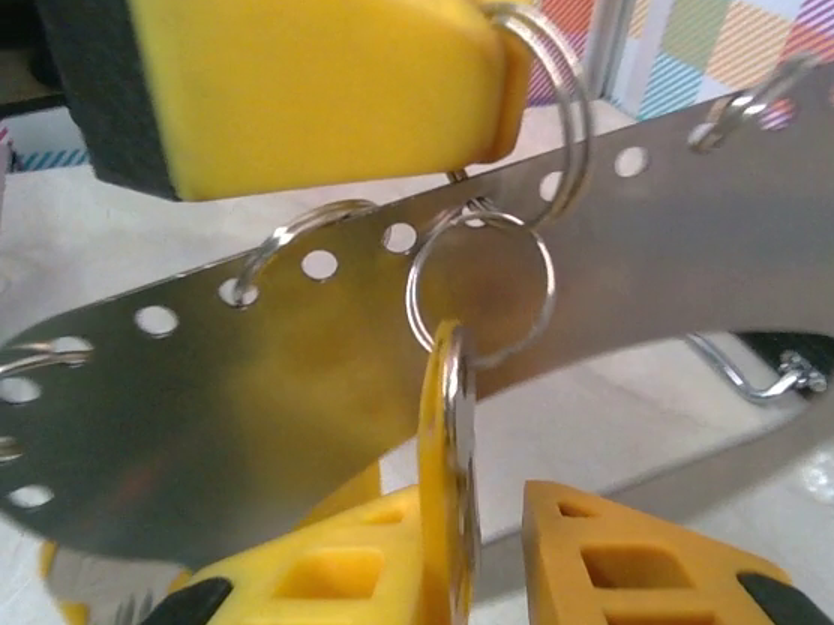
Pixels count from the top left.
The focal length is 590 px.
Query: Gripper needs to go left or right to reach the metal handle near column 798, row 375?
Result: From what I can see, right.
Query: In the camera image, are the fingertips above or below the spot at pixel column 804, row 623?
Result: The fingertips appear above the spot at pixel column 804, row 623 in the camera image.
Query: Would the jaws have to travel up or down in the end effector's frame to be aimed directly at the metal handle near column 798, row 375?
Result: The gripper should go down.
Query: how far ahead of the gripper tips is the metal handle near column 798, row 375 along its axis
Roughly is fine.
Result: Something like 0.27 meters.
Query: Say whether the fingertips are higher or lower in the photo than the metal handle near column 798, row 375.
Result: The fingertips are lower in the photo.
